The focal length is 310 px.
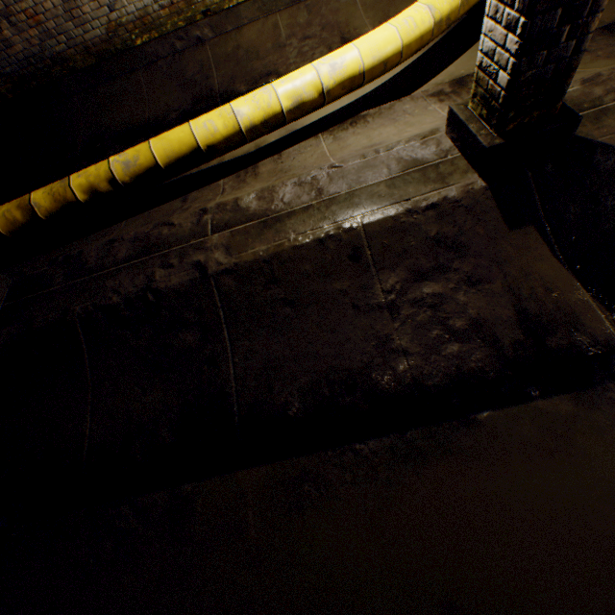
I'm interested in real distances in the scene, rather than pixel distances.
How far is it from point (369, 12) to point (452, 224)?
4721mm

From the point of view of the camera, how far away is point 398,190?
2.44 metres

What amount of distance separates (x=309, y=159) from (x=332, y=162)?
0.55 m

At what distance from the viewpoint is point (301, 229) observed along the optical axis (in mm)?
2494

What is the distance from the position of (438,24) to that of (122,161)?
384 cm

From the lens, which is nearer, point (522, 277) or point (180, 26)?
point (522, 277)

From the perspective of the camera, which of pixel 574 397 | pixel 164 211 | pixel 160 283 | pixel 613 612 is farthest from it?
pixel 164 211

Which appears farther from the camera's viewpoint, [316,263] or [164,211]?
[164,211]

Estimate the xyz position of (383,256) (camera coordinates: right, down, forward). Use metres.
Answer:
(0.58, -0.39, 2.35)

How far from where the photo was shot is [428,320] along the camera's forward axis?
219 centimetres

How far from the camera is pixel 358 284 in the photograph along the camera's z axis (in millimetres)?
2352

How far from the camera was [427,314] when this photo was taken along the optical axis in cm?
221

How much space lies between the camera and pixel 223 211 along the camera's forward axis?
2846 millimetres

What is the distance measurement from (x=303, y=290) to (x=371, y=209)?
837mm

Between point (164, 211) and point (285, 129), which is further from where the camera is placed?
point (285, 129)

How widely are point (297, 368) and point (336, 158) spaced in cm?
218

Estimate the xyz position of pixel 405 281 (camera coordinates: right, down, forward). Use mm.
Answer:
(737, -198, 2301)

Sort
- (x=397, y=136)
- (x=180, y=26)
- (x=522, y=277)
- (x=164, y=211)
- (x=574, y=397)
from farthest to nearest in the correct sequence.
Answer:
1. (x=180, y=26)
2. (x=164, y=211)
3. (x=397, y=136)
4. (x=522, y=277)
5. (x=574, y=397)

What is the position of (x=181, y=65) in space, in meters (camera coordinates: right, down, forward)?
(-2.14, -4.09, 5.20)

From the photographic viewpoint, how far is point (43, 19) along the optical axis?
473 centimetres

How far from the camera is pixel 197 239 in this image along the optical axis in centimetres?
274

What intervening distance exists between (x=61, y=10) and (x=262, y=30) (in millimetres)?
3040

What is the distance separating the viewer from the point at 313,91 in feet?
10.8
